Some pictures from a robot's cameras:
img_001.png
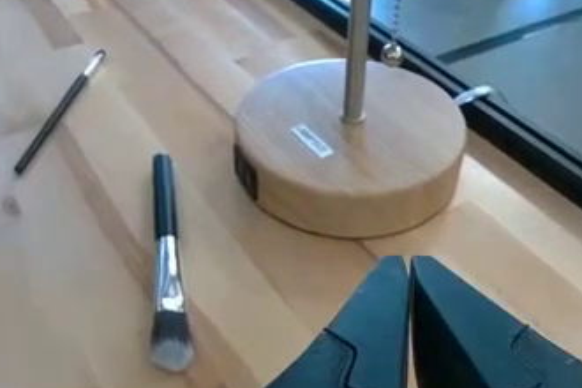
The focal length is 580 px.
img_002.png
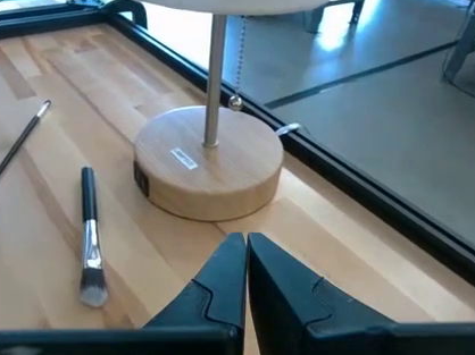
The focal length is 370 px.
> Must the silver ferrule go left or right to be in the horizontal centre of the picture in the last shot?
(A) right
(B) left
A
